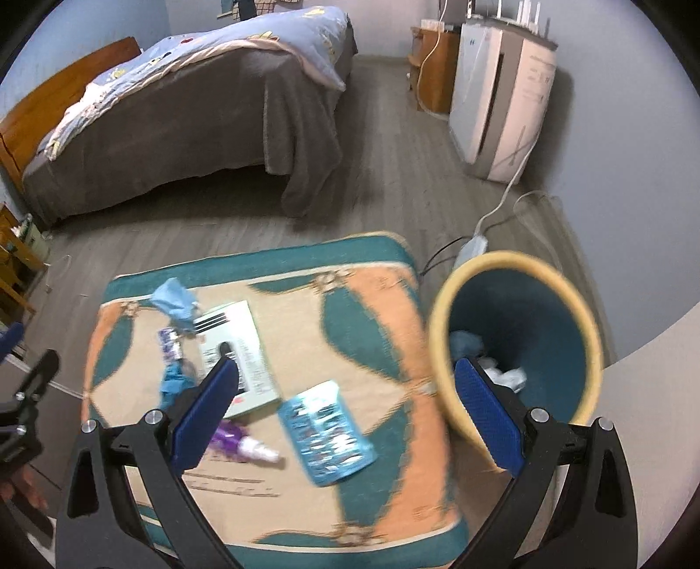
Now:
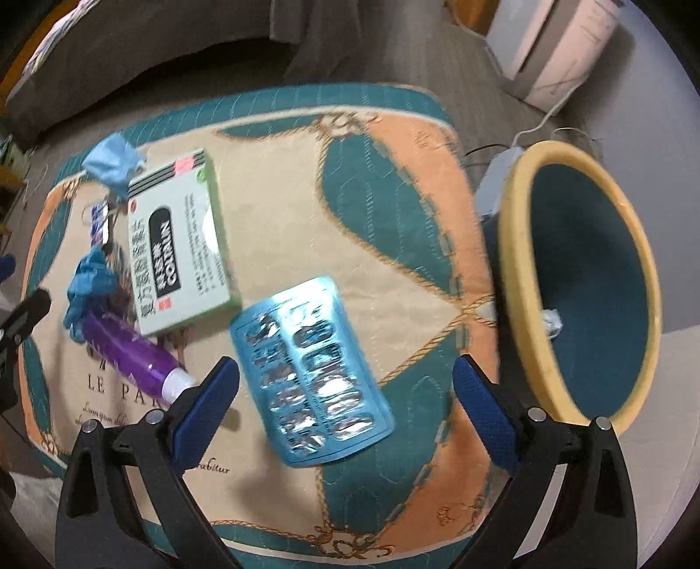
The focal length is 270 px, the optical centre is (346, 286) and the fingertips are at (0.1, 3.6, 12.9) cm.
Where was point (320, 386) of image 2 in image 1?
[331, 438]
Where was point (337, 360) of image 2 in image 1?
[340, 423]
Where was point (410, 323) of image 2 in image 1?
[378, 401]
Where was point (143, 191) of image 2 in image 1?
[208, 329]
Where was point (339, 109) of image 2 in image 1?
[327, 268]
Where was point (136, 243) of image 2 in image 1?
[209, 363]
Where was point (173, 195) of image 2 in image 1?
[232, 334]
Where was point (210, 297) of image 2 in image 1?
[266, 396]
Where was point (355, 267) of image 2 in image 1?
[345, 373]
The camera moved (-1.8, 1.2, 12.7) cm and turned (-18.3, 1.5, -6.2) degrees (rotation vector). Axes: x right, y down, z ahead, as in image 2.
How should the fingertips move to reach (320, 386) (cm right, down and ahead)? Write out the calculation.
Same point in image 1: (331, 438)
Lens distortion: too large to triangulate
Estimated depth ≈ 13.1 cm
Right of the camera ≈ -1.3 cm
Down from the camera ≈ 5.1 cm
Offset = (right, down, depth) − fingertips = (-1.3, 5.1, 13.1) − (0.1, 3.6, 12.9) = (-1.4, 1.5, 0.2) cm
Would closing now pinch that exact spot? maybe
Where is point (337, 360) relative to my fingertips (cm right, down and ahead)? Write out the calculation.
Same point in image 1: (340, 423)
Lens distortion: too large to triangulate
Estimated depth ≈ 13.5 cm
Right of the camera = (x − centre x) × depth ÷ focal length = (337 − 346) × 13.5 ÷ 270 = -0.5 cm
Down from the camera = (y − centre y) × depth ÷ focal length = (360 − 286) × 13.5 ÷ 270 = 3.7 cm
Offset = (right, down, depth) − fingertips = (-0.5, 3.7, 13.5) − (0.1, 3.6, 12.9) = (-0.6, 0.1, 0.6) cm
Would closing now pinch that exact spot? maybe
